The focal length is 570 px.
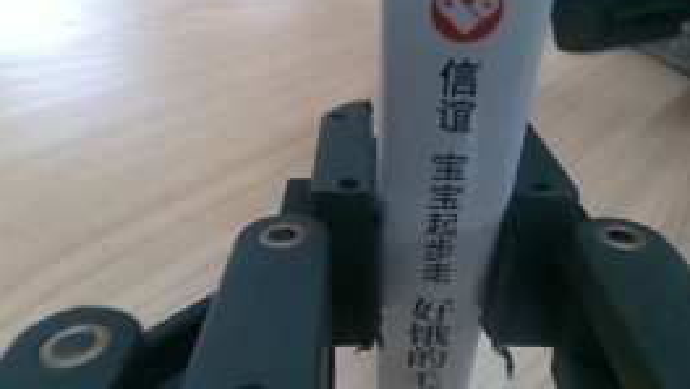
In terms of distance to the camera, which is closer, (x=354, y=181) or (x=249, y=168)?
(x=354, y=181)

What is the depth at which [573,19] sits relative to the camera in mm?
177

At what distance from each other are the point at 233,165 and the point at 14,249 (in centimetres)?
7.3

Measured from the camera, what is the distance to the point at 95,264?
180mm

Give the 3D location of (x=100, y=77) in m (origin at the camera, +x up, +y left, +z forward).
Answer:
(0.049, 0.101, 0.238)

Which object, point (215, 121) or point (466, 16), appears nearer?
point (466, 16)

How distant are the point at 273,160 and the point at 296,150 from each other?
0.034 feet

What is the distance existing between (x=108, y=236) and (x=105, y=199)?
0.051 feet

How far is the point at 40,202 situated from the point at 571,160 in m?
0.20

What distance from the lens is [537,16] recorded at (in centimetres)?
6.0

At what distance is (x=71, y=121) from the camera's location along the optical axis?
8.67 inches

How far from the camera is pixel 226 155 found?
0.21 metres

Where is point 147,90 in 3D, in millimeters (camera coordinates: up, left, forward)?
(43, 80, 236)

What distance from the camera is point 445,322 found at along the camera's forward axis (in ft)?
0.30

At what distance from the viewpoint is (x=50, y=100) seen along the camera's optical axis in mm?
227

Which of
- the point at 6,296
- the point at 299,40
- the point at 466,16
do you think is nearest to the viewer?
the point at 466,16

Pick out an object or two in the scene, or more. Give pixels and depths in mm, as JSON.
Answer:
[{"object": "book", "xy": [463, 43], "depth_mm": 62}]

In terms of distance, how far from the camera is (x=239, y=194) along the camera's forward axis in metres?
0.20
